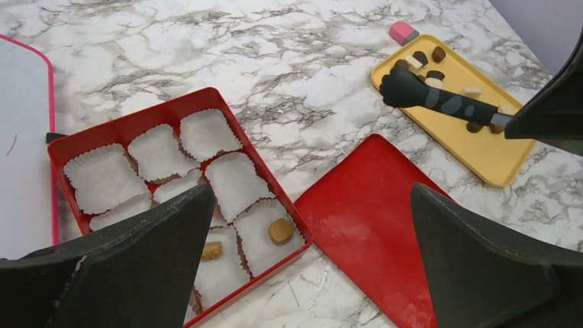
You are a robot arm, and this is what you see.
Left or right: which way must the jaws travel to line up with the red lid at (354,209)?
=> To center on the red lid at (354,209), the arm must translate right.
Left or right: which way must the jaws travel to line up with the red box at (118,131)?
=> To center on the red box at (118,131), the arm must translate left.
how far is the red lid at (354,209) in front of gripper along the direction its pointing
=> The red lid at (354,209) lies ahead of the gripper tips, along the gripper axis, by 0.152m.
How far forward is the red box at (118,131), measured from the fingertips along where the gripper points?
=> The fingertips would draw even with the red box at (118,131) after a forward move of 0.197m.
